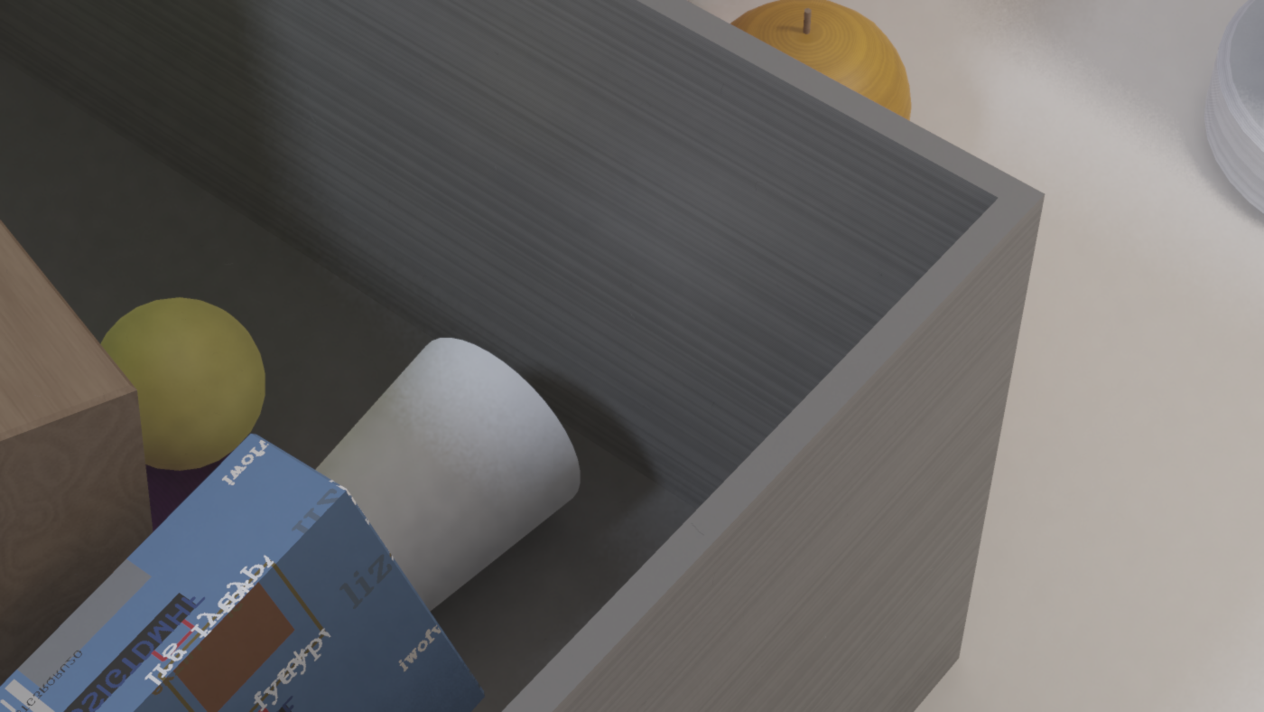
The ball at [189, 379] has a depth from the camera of 75.2 centimetres.
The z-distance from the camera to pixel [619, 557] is 79.0 centimetres.
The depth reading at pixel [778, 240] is 67.1 centimetres.
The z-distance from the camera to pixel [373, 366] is 84.2 centimetres.
